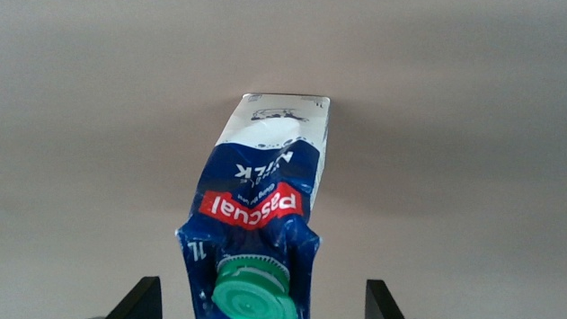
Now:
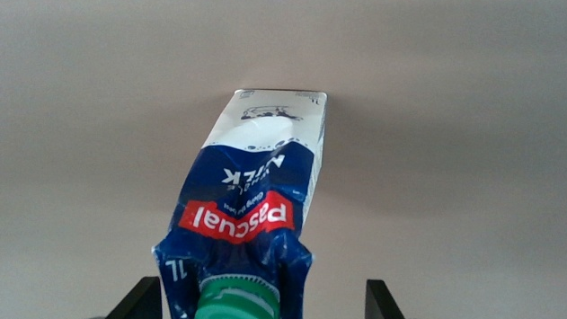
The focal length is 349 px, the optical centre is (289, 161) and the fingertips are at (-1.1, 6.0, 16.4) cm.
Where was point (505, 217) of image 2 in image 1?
[501, 219]
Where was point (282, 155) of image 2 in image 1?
[291, 152]
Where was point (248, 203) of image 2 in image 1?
[260, 194]
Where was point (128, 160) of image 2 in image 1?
[140, 160]
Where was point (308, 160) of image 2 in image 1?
[314, 157]
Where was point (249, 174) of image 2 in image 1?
[260, 169]
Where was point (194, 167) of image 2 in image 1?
[209, 162]
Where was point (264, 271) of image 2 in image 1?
[276, 252]
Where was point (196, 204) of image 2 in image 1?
[213, 194]
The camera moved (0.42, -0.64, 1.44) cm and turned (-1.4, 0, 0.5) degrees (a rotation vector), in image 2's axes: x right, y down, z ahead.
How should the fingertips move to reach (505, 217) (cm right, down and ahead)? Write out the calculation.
In image 1: (501, 219)
Lens distortion: small
Without the rotation = (501, 219) rotated by (1.4, 0, -0.5) degrees = (501, 208)
Shift in y = 208 - 217 = -9 px, too small to triangulate
Depth by eye ~ 32.0 cm
Right of the camera ~ 20.0 cm
Down from the camera ~ 5.3 cm
Offset = (right, down, depth) - fingertips = (20.0, 5.3, 32.0) - (-1.1, 6.0, 16.4) = (21.1, -0.7, 15.6) cm
Between the fingers? no
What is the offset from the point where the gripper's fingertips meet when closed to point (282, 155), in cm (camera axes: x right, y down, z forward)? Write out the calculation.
In image 1: (291, 152)
Lens distortion: small
Without the rotation = (291, 152) rotated by (1.4, 0, -0.5) degrees = (291, 143)
Shift in y = 143 - 155 = -12 px
Pixels from centre = 143 - 161 = -18 px
Depth = (focal length * move down - pixels from centre * move ahead) / shift = (349 * (-0.64) - (-18) * 1.44) / (-12) = (-223.36 - (-25.92)) / (-12) = -197.44 / (-12) = 16.5 cm
Right of the camera = (x - centre x) * depth / focal length = (282 - 289) * 16.5 / 349 = -0.3 cm
Down from the camera = (y - centre y) * depth / focal length = (155 - 161) * 16.5 / 349 = -0.3 cm
Offset = (right, down, depth) - fingertips = (-0.3, -0.3, 16.5) - (-1.1, 6.0, 16.4) = (0.8, -6.3, 0.1) cm
Between the fingers? no
